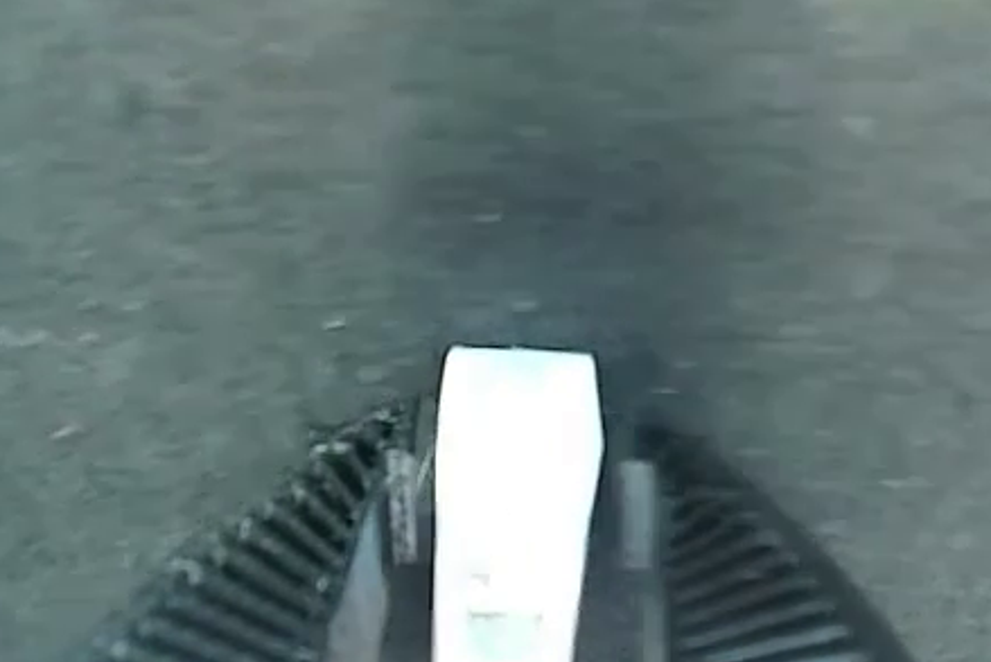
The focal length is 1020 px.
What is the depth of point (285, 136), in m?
0.099
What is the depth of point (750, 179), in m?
0.100
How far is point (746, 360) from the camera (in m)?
0.113
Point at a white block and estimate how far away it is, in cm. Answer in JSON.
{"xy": [504, 577], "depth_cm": 11.4}
